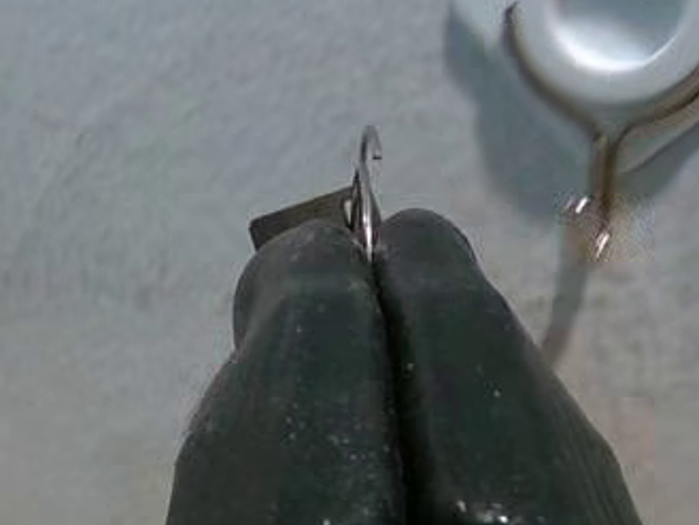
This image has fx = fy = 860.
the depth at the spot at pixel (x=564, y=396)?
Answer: It's 0.069 meters away.
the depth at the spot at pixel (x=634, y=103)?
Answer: It's 0.129 meters away.
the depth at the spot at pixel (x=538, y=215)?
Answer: It's 0.145 meters away.
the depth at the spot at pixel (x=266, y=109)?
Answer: It's 0.166 meters away.
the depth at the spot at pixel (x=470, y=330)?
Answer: It's 0.071 meters away.
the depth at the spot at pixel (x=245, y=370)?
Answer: It's 0.067 meters away.
